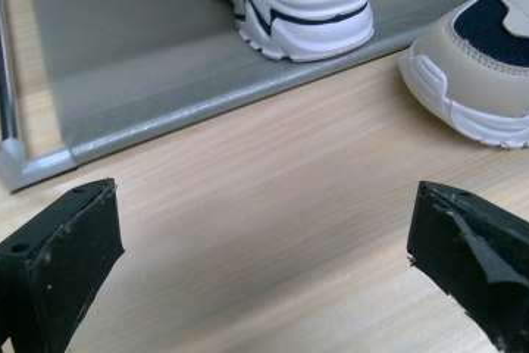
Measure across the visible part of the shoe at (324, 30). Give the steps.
True span ≈ 8.7 cm
Opposite edges: (238, 30), (372, 30)
Apparent span = 372 - 238 = 134 px
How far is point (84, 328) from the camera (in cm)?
13.2
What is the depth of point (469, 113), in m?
0.159
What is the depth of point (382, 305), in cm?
13.6
